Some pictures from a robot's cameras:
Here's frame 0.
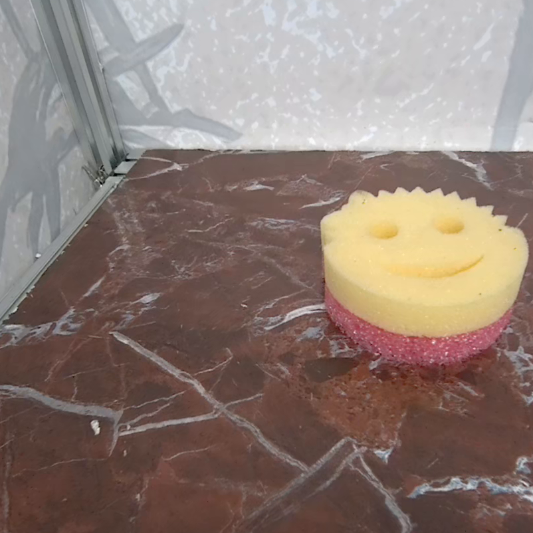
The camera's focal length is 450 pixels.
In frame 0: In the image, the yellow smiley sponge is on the right.
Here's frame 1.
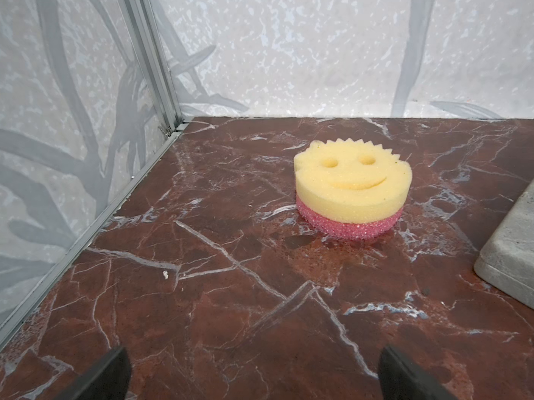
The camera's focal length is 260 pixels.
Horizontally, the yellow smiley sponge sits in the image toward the right.
